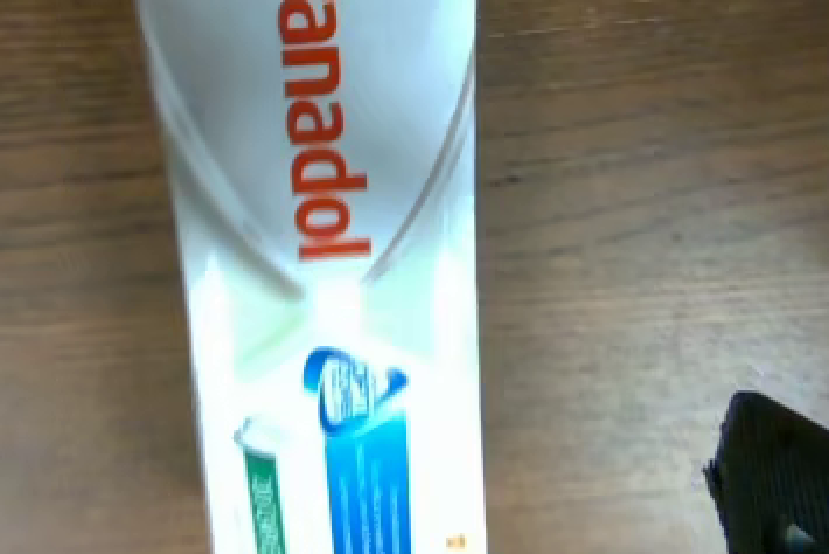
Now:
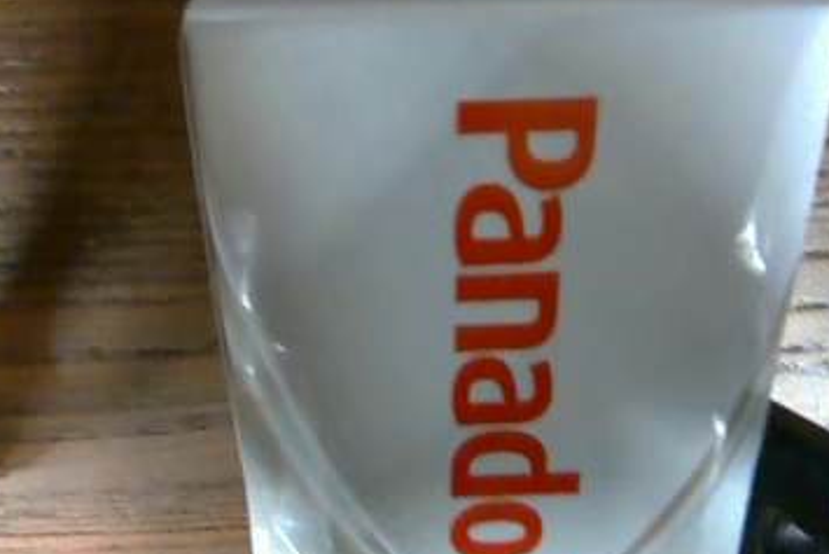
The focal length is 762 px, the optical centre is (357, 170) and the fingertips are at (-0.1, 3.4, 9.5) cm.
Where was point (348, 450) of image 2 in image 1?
[231, 166]
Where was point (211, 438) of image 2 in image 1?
[153, 239]
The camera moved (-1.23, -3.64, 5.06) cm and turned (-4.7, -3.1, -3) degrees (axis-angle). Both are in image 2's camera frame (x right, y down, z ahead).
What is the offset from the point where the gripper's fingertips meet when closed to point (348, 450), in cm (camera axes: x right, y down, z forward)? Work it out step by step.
Match in image 1: (231, 166)
Lens distortion: small
Without the rotation = (231, 166) rotated by (4.7, 3.1, 3) degrees = (275, 98)
Shift in y = 98 - 450 = -352 px
Pixels from centre = 98 - 170 = -72 px
Depth = (focal length * move down - pixels from centre * move ahead) / shift = (762 * (-3.64) - (-72) * 5.06) / (-352) = (-2773.68 - (-364.32)) / (-352) = -2409.36 / (-352) = 6.8 cm
Right of the camera = (x - centre x) * depth / focal length = (348 - 357) * 6.8 / 762 = -0.1 cm
Down from the camera = (y - centre y) * depth / focal length = (450 - 170) * 6.8 / 762 = 2.5 cm
From the fingertips = (right, down, depth) - fingertips = (-0.1, 2.5, 6.8) - (-0.1, 3.4, 9.5) = (0.0, -0.9, -2.7) cm
Would the fingertips close on that exact spot? no
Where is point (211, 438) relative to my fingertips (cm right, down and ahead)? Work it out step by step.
Match in image 1: (153, 239)
Lens distortion: small
Without the rotation = (153, 239) rotated by (4.7, 3.1, 3) degrees = (196, 166)
Shift in y = 166 - 438 = -272 px
Pixels from centre = 166 - 170 = -4 px
Depth = (focal length * move down - pixels from centre * move ahead) / shift = (762 * (-3.64) - (-4) * 5.06) / (-272) = (-2773.68 - (-20.24)) / (-272) = -2753.44 / (-272) = 10.1 cm
Right of the camera = (x - centre x) * depth / focal length = (211 - 357) * 10.1 / 762 = -1.9 cm
Down from the camera = (y - centre y) * depth / focal length = (438 - 170) * 10.1 / 762 = 3.6 cm
From the fingertips = (right, down, depth) - fingertips = (-1.9, 3.6, 10.1) - (-0.1, 3.4, 9.5) = (-1.8, 0.2, 0.6) cm
Would the fingertips close on that exact spot? yes
